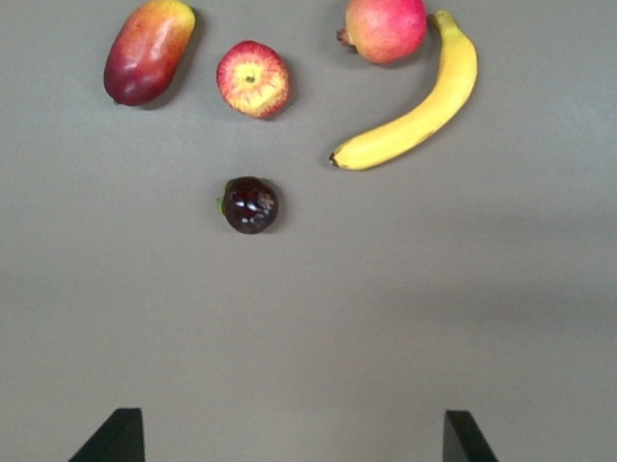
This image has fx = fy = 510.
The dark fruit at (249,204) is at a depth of 52.4 centimetres.
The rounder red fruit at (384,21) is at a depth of 47.2 centimetres.
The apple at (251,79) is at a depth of 49.1 centimetres.
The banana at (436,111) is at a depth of 51.3 centimetres.
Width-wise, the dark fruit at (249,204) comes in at 5.9 centimetres.
